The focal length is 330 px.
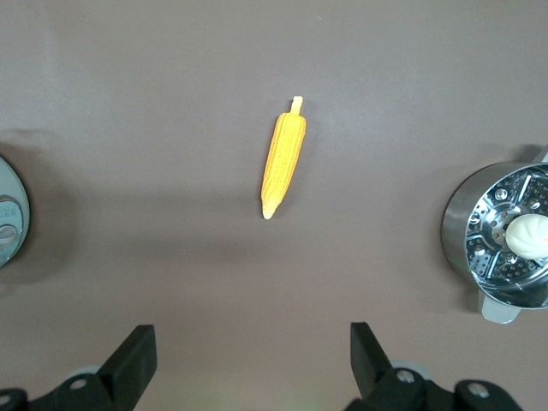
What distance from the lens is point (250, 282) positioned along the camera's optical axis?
618 millimetres

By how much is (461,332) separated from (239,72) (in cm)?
62.7

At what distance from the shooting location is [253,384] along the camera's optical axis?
2.134 feet

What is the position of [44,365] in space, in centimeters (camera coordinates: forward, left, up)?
(65.5, 46.3, -31.6)

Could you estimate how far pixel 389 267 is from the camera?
607 millimetres

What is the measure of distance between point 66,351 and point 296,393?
0.463 meters

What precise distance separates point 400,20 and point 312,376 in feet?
2.168

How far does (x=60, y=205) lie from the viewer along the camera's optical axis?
604 millimetres

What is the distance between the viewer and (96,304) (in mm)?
632

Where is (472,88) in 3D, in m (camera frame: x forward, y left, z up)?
(0.554, -0.331, 0.200)

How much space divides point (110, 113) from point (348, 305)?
1.813 ft

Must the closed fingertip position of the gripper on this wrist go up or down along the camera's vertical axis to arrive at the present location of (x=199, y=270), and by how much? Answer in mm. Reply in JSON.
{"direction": "down", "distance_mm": 58}

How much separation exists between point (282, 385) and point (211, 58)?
62.2 centimetres

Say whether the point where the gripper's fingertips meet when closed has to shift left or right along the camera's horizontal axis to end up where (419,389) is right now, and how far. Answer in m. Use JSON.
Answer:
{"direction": "right", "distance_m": 0.054}

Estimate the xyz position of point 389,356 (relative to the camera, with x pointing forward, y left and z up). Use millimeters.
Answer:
(634, -218, -289)

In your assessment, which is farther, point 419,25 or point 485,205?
point 485,205

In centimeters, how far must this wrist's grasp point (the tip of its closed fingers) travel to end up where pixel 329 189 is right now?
44.6

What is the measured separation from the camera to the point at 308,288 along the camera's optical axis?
61.7 centimetres

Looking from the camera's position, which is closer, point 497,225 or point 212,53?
point 212,53

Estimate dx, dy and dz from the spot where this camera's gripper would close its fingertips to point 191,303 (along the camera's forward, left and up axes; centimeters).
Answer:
(46.3, 15.0, -12.4)

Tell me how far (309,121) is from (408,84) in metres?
0.176

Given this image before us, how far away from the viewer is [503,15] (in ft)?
1.754

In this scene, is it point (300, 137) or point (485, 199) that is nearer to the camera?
point (300, 137)

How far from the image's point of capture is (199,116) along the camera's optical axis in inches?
22.55

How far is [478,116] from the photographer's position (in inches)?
22.08
